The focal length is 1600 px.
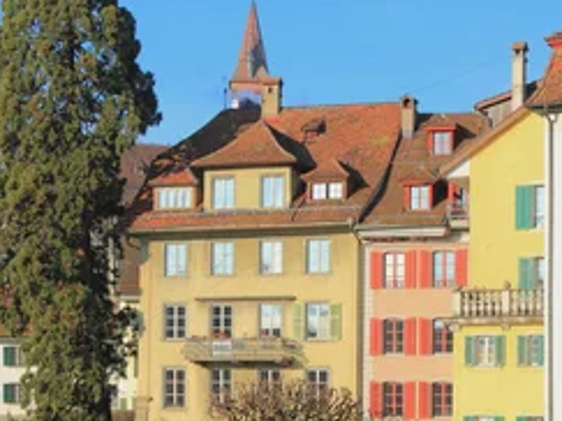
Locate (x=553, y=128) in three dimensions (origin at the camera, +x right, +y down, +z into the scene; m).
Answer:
(7.83, -2.36, 45.76)

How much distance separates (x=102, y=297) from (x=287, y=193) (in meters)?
8.84

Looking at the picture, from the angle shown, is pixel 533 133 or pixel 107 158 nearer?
pixel 533 133

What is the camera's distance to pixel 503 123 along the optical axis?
4944 centimetres

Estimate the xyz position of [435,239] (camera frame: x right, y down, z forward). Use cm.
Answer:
(583, 109, 6016)

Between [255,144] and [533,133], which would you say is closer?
[533,133]

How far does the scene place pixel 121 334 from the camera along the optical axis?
6623cm

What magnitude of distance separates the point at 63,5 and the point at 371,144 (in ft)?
45.7

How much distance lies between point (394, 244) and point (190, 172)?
35.2 feet

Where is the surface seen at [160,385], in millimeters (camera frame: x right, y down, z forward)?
(-4977, 7240, 66758)

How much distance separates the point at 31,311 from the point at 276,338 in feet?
32.5

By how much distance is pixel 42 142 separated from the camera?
6582 cm

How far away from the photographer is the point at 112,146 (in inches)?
2635

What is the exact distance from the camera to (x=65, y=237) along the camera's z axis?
2566 inches

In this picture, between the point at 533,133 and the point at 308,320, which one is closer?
the point at 533,133

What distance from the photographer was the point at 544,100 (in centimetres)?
4547

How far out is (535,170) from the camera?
1927 inches

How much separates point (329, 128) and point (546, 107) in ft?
80.1

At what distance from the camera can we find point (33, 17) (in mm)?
67018

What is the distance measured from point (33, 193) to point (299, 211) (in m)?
10.7

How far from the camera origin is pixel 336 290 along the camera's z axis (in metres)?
63.4
